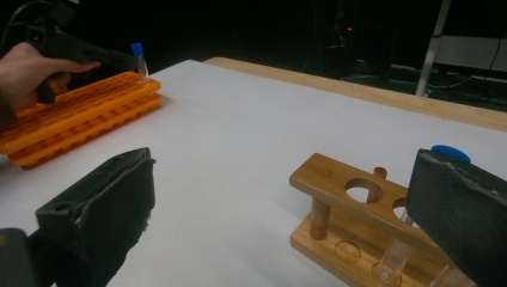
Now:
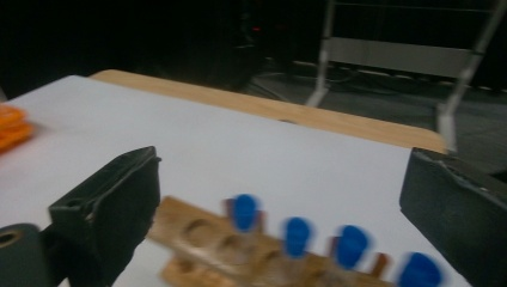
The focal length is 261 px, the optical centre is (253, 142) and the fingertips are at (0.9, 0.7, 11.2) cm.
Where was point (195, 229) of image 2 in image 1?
[349, 188]
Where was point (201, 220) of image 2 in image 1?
[361, 179]
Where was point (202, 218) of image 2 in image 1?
[361, 177]
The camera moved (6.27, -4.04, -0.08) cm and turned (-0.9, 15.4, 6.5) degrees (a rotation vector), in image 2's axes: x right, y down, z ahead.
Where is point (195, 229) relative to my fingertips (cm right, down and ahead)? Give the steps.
In image 1: (349, 188)
Lens distortion: small
With the camera's turn undone = (349, 188) rotated by (0.9, -15.4, -6.5) degrees = (279, 175)
Parallax in x = 279 - 195 = 84 px
Pixels from centre = 279 - 253 = 26 px
Depth = (focal length × move right - pixels from centre × move ahead) / parallax = (261 × 6.27 - 26 × (-0.08)) / 84 = (1636.47 - (-2.08)) / 84 = 1638.55 / 84 = 19.5 cm
Right of the camera = (x - centre x) × depth / focal length = (195 - 253) × 19.5 / 261 = -4.3 cm
Down from the camera = (y - centre y) × depth / focal length = (229 - 142) × 19.5 / 261 = 6.5 cm
Offset = (right, down, depth) - fingertips = (-4.3, 6.5, 19.5) - (0.9, 0.7, 11.2) = (-5.2, 5.8, 8.3) cm
Would the fingertips close on that exact spot? no
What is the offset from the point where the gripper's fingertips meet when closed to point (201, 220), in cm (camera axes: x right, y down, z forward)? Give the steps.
In image 1: (361, 179)
Lens distortion: small
With the camera's turn undone = (361, 179) rotated by (0.9, -15.4, -6.5) degrees = (288, 165)
Parallax in x = 288 - 201 = 87 px
Pixels from centre = 288 - 253 = 35 px
Depth = (focal length × move right - pixels from centre × move ahead) / parallax = (261 × 6.27 - 35 × (-0.08)) / 87 = (1636.47 - (-2.8)) / 87 = 1639.27 / 87 = 18.8 cm
Right of the camera = (x - centre x) × depth / focal length = (201 - 253) × 18.8 / 261 = -3.7 cm
Down from the camera = (y - centre y) × depth / focal length = (220 - 142) × 18.8 / 261 = 5.6 cm
Offset = (right, down, depth) - fingertips = (-3.7, 5.6, 18.8) - (0.9, 0.7, 11.2) = (-4.6, 4.9, 7.6) cm
Would the fingertips close on that exact spot? no
